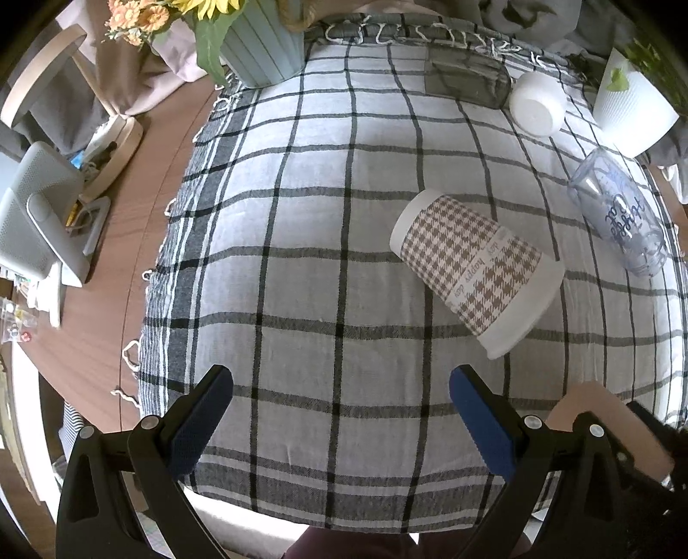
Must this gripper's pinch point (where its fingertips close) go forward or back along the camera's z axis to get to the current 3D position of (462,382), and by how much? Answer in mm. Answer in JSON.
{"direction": "back", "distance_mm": 38}

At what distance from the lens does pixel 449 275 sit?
0.423ft

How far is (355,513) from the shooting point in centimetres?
14.0

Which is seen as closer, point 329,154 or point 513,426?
point 513,426

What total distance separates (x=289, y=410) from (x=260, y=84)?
0.378 m

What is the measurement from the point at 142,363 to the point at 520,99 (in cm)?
45.4

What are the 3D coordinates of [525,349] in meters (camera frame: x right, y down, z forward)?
(0.133, 0.041, 0.153)

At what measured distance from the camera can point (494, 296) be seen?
4.43 inches

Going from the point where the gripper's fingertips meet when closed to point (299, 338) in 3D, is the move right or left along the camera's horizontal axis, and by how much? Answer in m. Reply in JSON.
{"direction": "left", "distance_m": 0.028}

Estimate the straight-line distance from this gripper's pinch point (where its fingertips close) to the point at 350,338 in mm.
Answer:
43

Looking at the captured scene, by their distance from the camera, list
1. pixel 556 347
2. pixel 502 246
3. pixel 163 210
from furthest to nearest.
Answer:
pixel 163 210
pixel 556 347
pixel 502 246

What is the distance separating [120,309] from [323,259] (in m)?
0.235

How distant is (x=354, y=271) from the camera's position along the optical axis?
0.184 m

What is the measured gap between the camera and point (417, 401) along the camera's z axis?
0.157 meters

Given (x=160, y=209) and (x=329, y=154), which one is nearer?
(x=329, y=154)

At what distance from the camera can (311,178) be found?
0.208 m

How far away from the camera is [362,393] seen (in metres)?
0.163

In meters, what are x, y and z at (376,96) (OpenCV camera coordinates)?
(0.039, -0.214, 0.231)

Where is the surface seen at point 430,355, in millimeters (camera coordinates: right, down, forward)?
(59, 42, 164)

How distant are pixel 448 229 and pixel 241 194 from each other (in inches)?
7.01

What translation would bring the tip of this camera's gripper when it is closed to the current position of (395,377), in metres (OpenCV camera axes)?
(0.036, 0.021, 0.033)

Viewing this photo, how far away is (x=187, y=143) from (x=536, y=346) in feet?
1.411

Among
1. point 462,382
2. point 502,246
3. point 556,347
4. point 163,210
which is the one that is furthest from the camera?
point 163,210

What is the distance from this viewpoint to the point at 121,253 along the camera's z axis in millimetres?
235

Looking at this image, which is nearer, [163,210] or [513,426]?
[513,426]

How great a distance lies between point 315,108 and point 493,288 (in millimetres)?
254

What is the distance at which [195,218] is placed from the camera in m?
0.217
